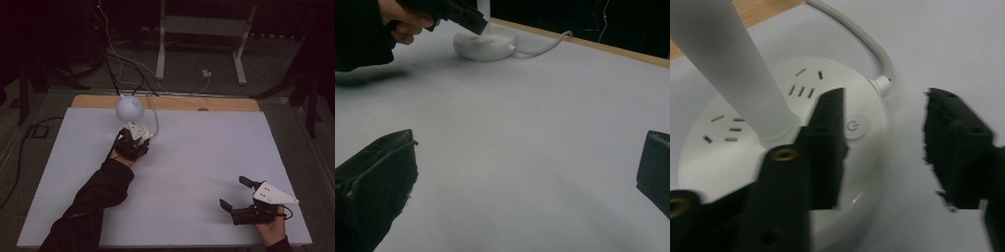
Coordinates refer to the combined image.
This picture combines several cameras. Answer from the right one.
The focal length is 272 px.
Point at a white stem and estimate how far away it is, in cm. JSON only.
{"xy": [702, 32], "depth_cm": 8.5}
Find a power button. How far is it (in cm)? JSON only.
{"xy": [854, 126], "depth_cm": 14.5}
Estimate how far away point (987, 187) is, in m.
0.07
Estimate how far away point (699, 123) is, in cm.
15.9
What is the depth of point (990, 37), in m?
0.21
